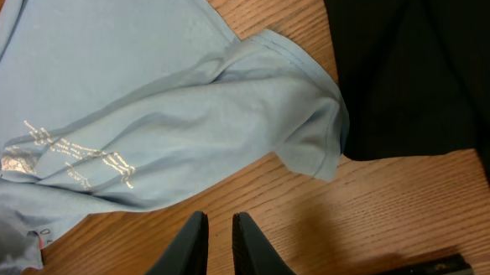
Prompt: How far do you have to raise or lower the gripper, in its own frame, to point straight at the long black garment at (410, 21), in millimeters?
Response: up by 58

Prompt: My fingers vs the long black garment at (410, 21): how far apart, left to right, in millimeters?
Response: right by 154

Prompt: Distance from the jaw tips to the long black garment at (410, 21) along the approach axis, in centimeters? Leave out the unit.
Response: 16.4

